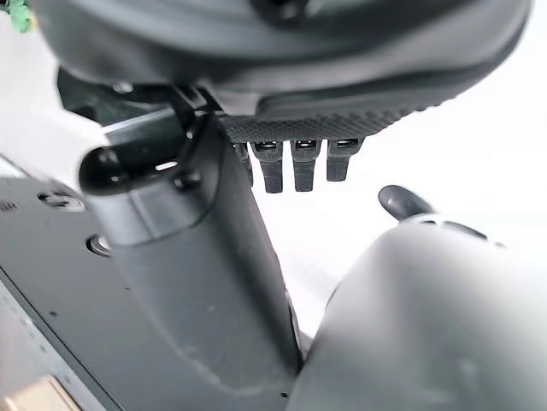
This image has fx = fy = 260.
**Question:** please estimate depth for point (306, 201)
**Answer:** The camera is 0.61 m from point (306, 201).

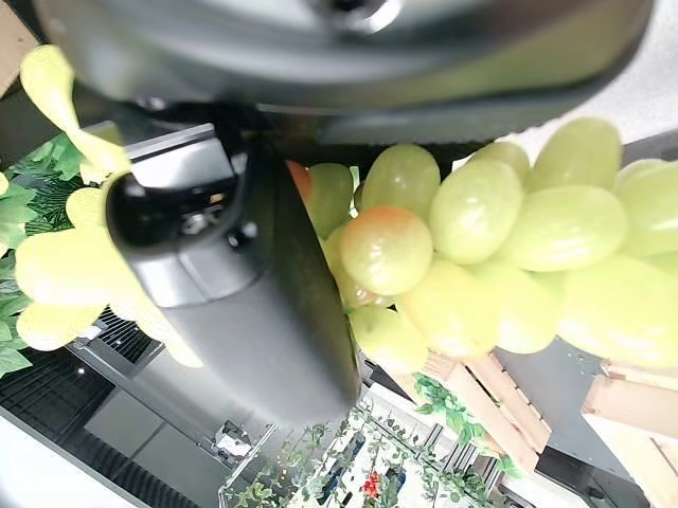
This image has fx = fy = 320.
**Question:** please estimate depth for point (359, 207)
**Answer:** The camera is 0.11 m from point (359, 207).

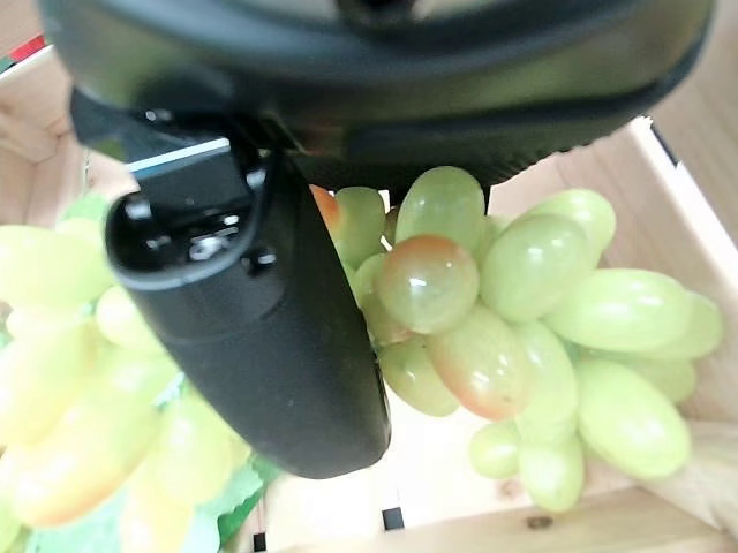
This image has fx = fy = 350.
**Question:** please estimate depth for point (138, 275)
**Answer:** The camera is 0.05 m from point (138, 275).

